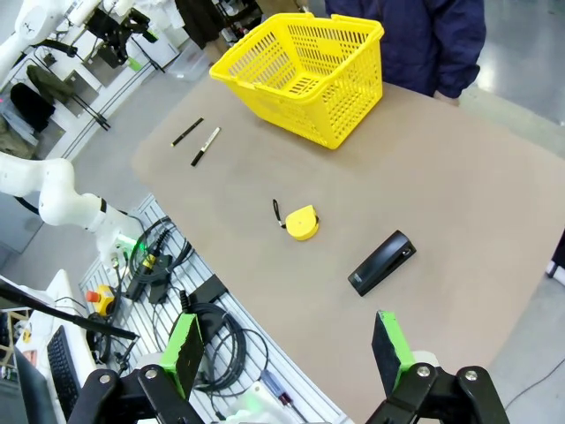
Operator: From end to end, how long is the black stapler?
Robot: Somewhere around 11.0 cm.
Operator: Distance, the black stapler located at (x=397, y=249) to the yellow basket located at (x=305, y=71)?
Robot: Somewhere around 59.4 cm.
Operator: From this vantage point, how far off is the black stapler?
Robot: Its depth is about 46.4 cm.
